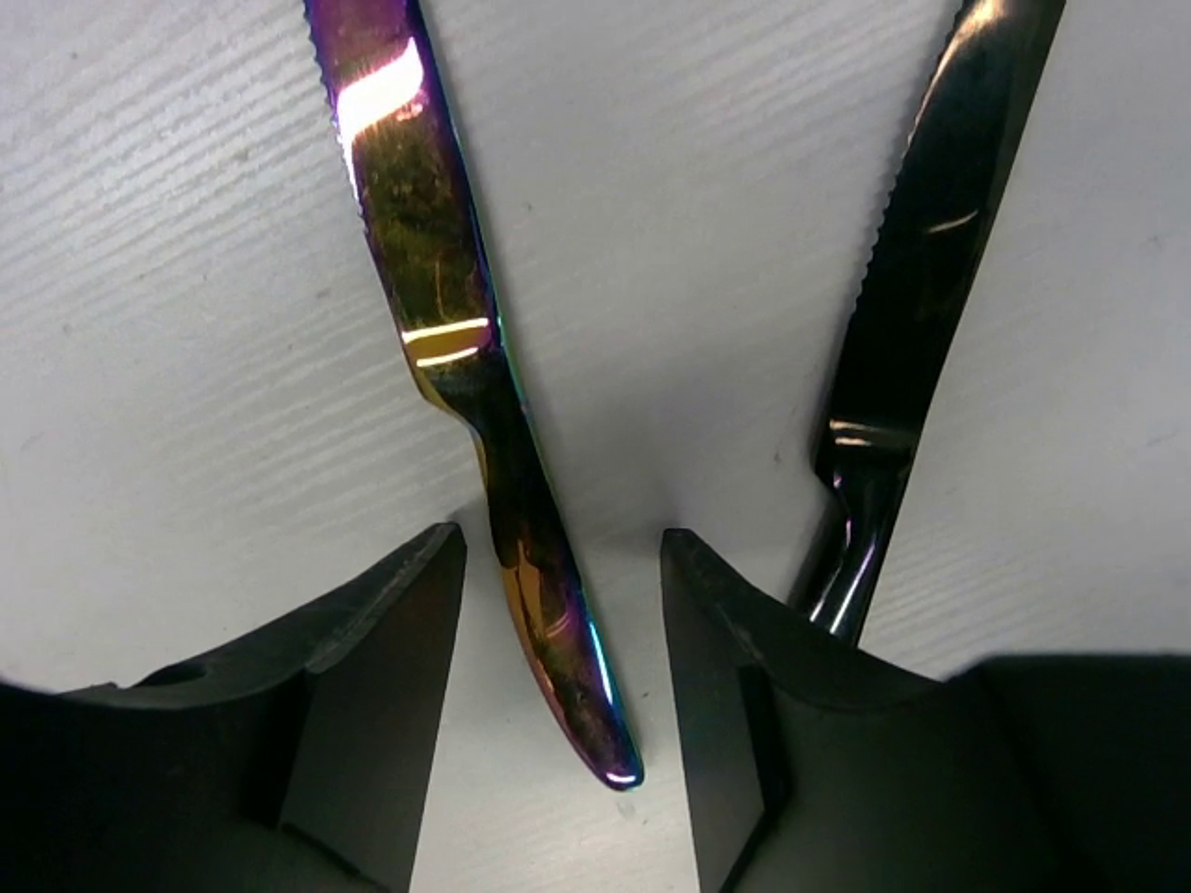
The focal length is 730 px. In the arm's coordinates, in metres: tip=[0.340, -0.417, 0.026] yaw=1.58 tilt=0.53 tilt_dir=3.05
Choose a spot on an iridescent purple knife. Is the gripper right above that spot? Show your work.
Iridescent purple knife: pixel (438, 279)
Where the gripper would land: (561, 540)
Gap right in the image ≈ -0.021 m
Gap up in the image ≈ 0.053 m
Image right, in the arm's axes = (cos(yaw), sin(yaw)) = (cos(1.58), sin(1.58)) = (-0.009, 1.000)
Image up, in the arm's axes = (-sin(yaw), cos(yaw)) = (-1.000, -0.009)
Move = gap right * image right + gap up * image up = -0.021 * (-0.009, 1.000) + 0.053 * (-1.000, -0.009) = (-0.053, -0.021) m
New position = tip + move = (0.340, -0.417) + (-0.053, -0.021) = (0.287, -0.438) m
Distance to move = sqrt((-0.053)^2 + (-0.021)^2) = 0.057 m
Lined up (within 0.02 m)? 0.057 >= 0.02, so no
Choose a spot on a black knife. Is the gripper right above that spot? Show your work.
Black knife: pixel (912, 317)
Where the gripper would land: (561, 540)
Gap right in the image ≈ 0.062 m
Gap up in the image ≈ 0.047 m
Image right, in the arm's axes = (cos(yaw), sin(yaw)) = (cos(1.58), sin(1.58)) = (-0.009, 1.000)
Image up, in the arm's axes = (-sin(yaw), cos(yaw)) = (-1.000, -0.009)
Move = gap right * image right + gap up * image up = 0.062 * (-0.009, 1.000) + 0.047 * (-1.000, -0.009) = (-0.048, 0.062) m
New position = tip + move = (0.340, -0.417) + (-0.048, 0.062) = (0.292, -0.355) m
Distance to move = sqrt((-0.048)^2 + 0.062^2) = 0.078 m
Lined up (within 0.02 m)? 0.078 >= 0.02, so no
